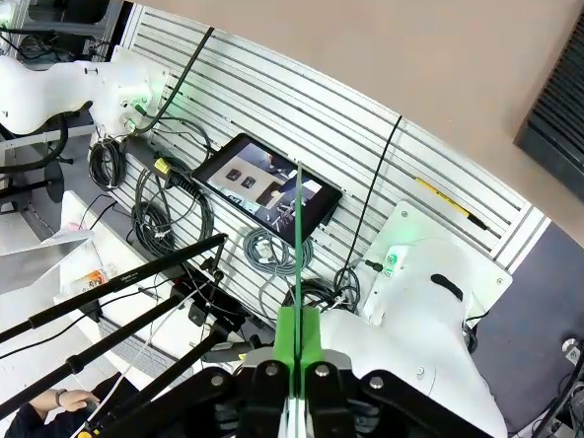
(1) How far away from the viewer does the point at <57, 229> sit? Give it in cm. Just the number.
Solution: 252.9
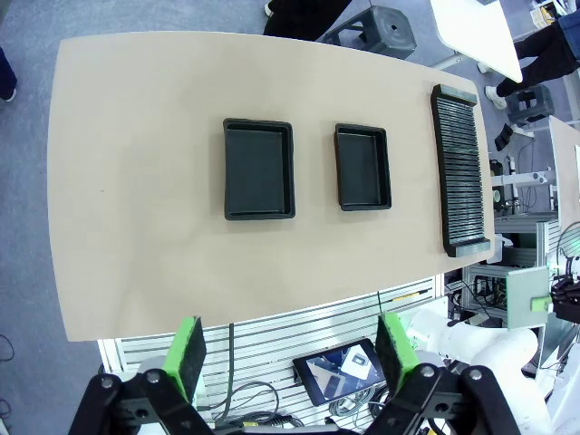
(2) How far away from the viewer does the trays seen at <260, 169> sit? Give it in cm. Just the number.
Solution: 63.5
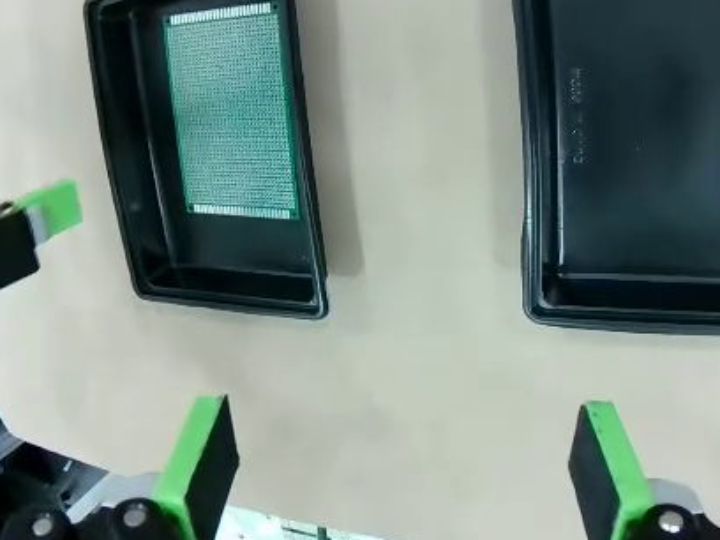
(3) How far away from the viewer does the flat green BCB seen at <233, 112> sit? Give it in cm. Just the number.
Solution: 33.9
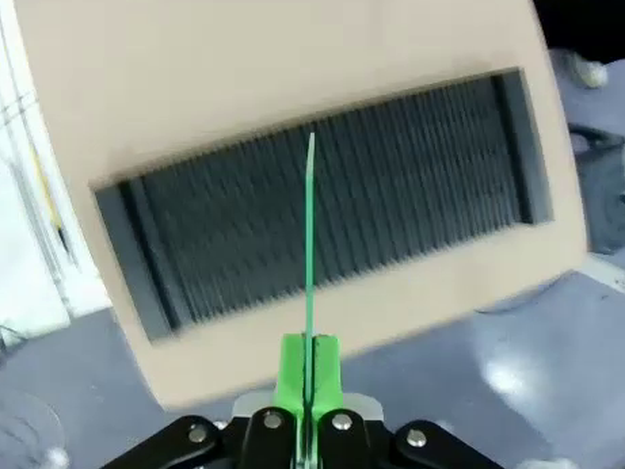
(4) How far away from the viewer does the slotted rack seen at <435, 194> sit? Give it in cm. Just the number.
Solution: 52.5
